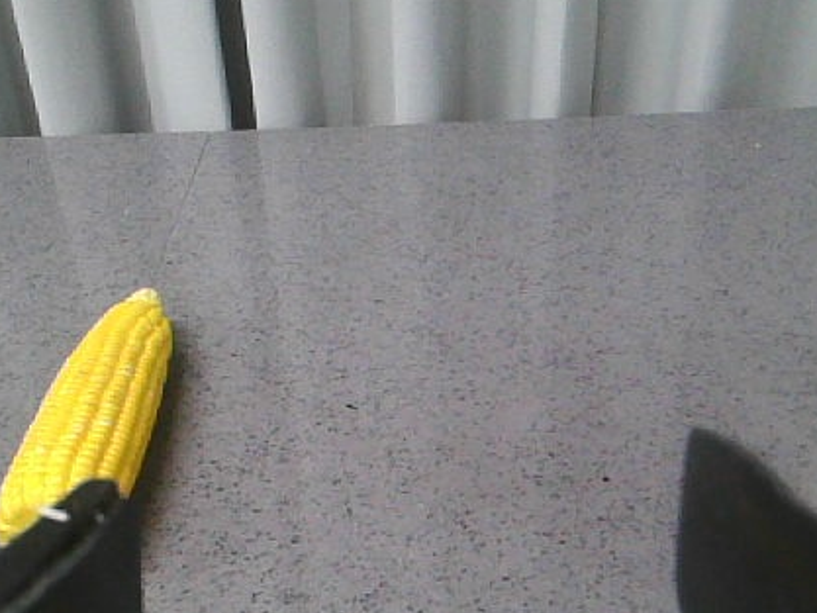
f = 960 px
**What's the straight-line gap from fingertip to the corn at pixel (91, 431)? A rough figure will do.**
30 centimetres.

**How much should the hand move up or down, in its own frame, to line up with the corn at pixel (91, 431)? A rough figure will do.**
12 centimetres down.

